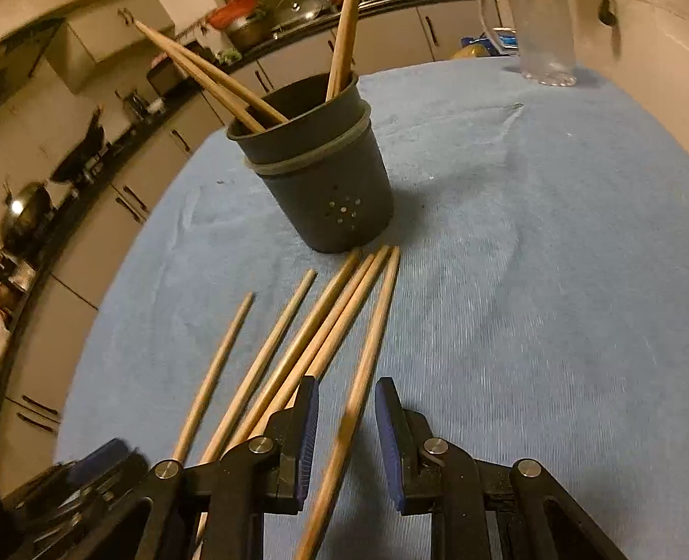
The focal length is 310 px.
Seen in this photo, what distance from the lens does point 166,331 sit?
0.767ft

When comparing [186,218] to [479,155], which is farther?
[186,218]

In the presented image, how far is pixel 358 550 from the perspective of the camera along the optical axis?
0.100 meters

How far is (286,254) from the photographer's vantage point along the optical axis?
0.229 meters

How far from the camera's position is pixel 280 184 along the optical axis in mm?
167

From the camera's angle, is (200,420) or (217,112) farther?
(217,112)

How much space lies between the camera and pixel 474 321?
0.488ft

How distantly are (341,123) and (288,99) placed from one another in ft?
0.222

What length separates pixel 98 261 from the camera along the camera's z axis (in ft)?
2.551

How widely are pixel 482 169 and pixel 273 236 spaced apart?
6.85 inches

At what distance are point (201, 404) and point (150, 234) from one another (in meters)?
0.302

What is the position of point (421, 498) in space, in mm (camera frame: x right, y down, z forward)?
(19, 53, 61)

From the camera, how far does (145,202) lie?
0.980m

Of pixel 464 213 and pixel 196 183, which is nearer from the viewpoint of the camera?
pixel 464 213

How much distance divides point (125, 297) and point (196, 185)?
0.189 m

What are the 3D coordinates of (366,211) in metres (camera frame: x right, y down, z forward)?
(0.014, -0.043, 0.189)

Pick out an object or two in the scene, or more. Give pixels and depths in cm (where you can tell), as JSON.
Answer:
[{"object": "clear plastic jug", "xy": [545, 31]}, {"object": "cup", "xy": [322, 178], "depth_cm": 16.1}]

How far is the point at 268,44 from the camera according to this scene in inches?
43.19
